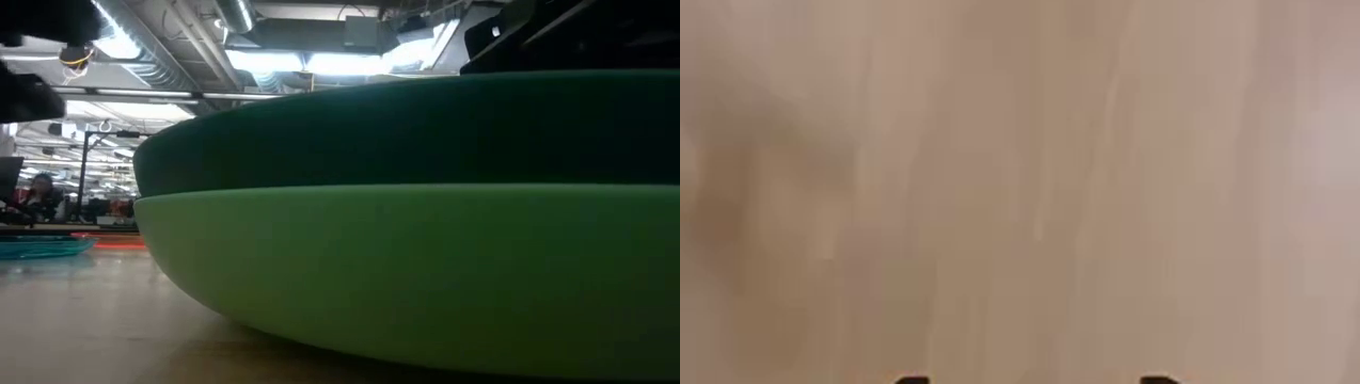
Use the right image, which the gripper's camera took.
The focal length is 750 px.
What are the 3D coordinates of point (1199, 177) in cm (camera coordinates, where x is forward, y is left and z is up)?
(19.7, -4.5, 0.3)

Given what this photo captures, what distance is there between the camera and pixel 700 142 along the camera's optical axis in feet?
0.51

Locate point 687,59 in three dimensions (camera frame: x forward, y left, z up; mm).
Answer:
(154, 69, 27)

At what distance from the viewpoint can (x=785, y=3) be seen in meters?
0.16

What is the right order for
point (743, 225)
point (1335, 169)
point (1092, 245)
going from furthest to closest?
point (1335, 169) → point (1092, 245) → point (743, 225)

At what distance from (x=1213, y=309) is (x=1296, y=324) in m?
0.03

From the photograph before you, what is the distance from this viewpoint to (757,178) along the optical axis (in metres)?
0.16

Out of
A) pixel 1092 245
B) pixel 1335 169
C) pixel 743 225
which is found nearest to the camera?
pixel 743 225

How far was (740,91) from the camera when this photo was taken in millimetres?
157

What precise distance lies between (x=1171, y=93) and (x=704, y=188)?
114mm

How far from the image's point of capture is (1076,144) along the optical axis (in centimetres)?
18.5

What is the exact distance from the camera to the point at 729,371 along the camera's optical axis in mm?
156

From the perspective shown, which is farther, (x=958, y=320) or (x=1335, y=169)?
(x=1335, y=169)

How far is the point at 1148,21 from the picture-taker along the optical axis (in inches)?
7.52

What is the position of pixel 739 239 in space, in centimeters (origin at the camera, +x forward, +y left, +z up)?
(15.7, 6.0, -1.0)

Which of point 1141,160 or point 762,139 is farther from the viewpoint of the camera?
point 1141,160

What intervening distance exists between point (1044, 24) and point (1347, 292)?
0.12 meters

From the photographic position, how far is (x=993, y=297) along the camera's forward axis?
0.582 ft

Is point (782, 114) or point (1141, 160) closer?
point (782, 114)

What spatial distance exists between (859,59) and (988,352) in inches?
2.91

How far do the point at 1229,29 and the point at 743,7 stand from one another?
0.388 ft

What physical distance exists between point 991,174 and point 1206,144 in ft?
0.19

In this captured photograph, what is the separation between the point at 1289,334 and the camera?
209 mm
